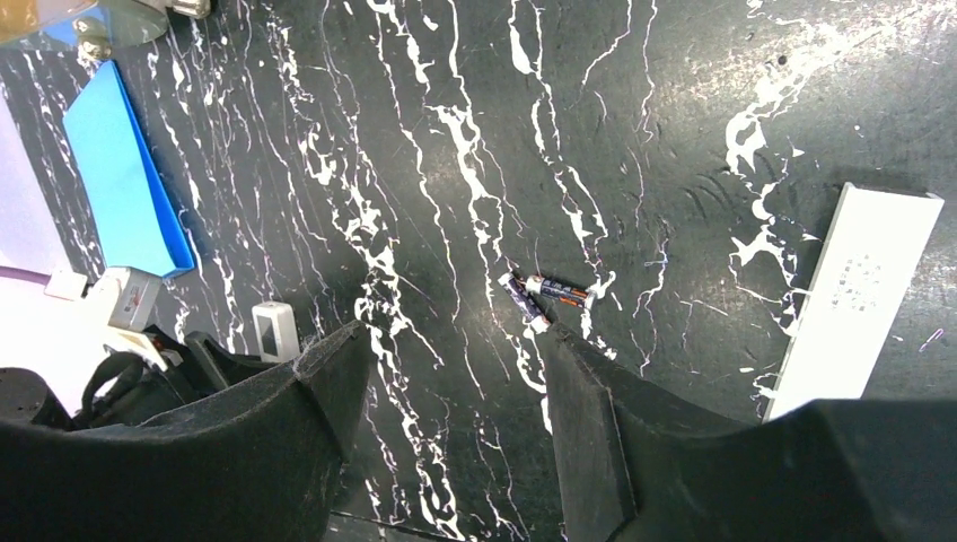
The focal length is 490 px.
Is the gripper to the left of the longer white bar at (x=881, y=225) in the image? True or false? true
Robot self-check: advance 70 millimetres in gripper direction; still short of the longer white bar at (x=881, y=225)? True or false? false
